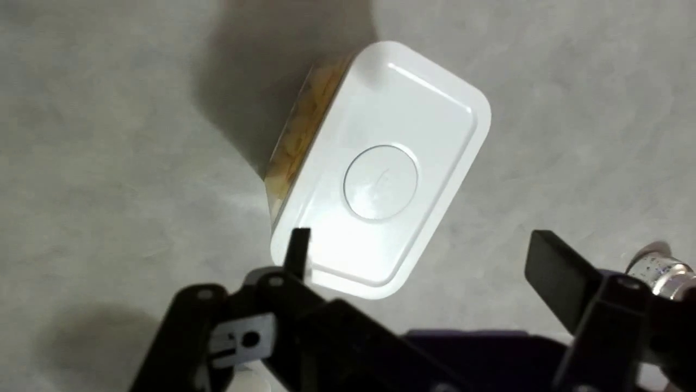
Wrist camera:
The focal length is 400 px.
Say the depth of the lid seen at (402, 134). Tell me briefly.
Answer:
The lid seen at (402, 134) lies at roughly 251 millimetres from the camera.
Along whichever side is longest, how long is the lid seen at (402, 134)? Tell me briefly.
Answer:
The longest measurement of the lid seen at (402, 134) is around 162 millimetres.
